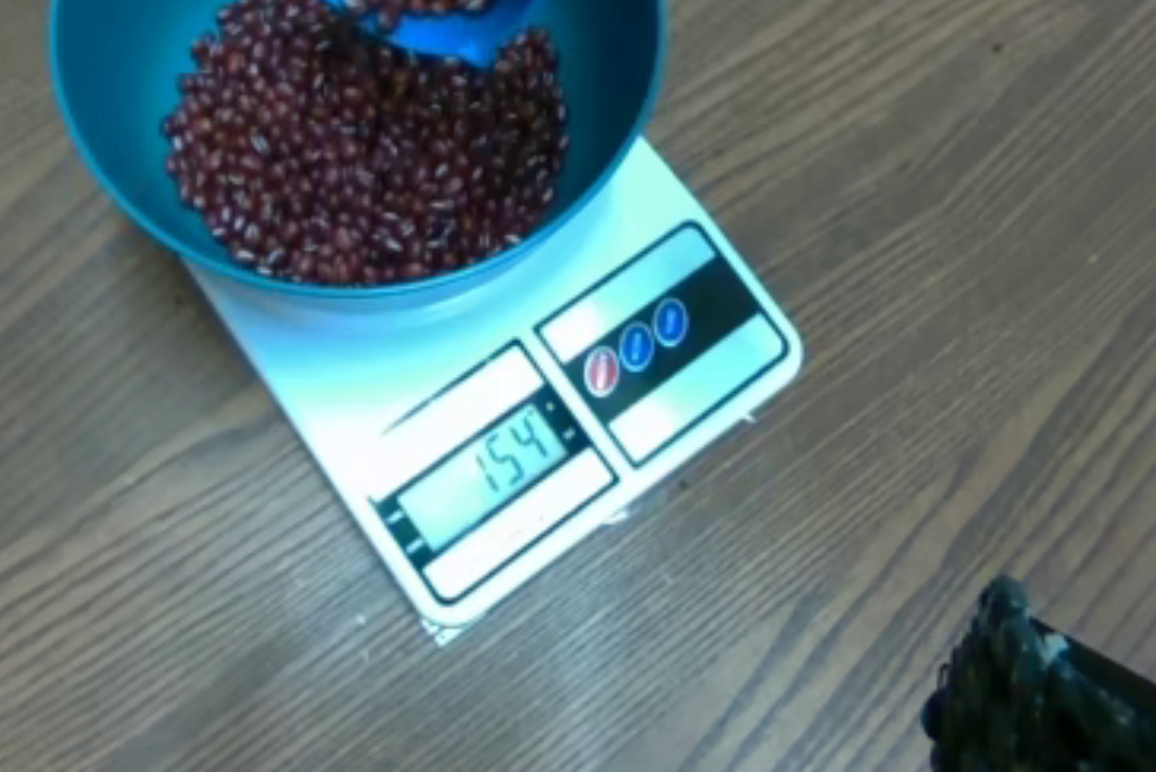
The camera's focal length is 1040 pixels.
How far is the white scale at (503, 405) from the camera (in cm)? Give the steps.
Actual size ≈ 15.0 cm
Edge pixels: (319, 458), (693, 200)
Size in the image = sqrt((693 - 319)^2 + (458 - 200)^2) = 454 px
Depth = focal length * actual size / size in the image = 1040 * 15.0 / 454 = 34.4 cm
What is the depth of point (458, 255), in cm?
30.5
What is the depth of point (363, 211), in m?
0.305
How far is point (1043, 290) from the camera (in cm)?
36.5
